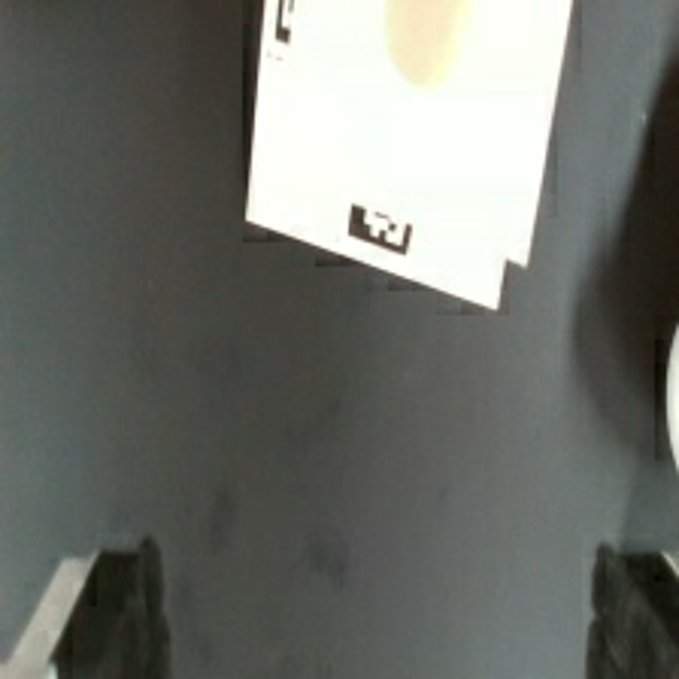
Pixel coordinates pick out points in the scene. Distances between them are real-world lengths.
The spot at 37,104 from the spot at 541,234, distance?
Approx. 6.8 in.
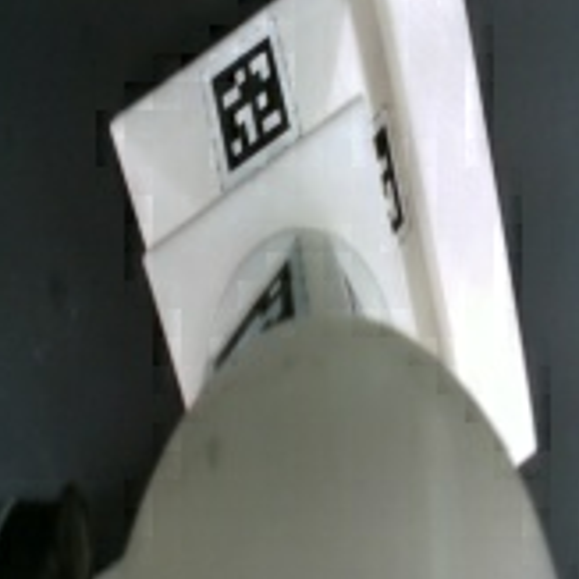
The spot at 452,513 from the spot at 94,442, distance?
Approx. 6.7 in.
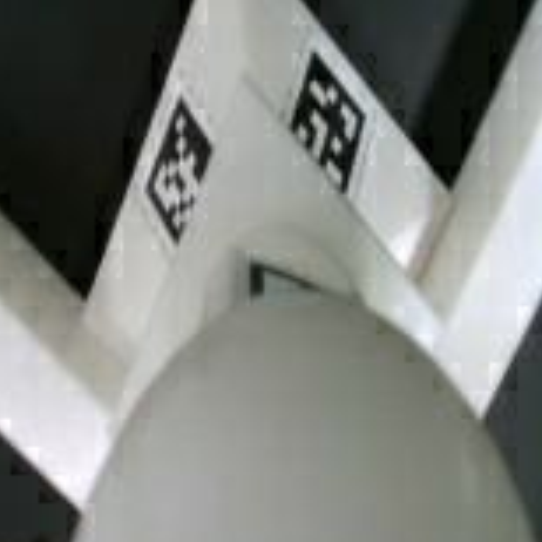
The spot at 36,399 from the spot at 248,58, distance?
Approx. 3.2 in.
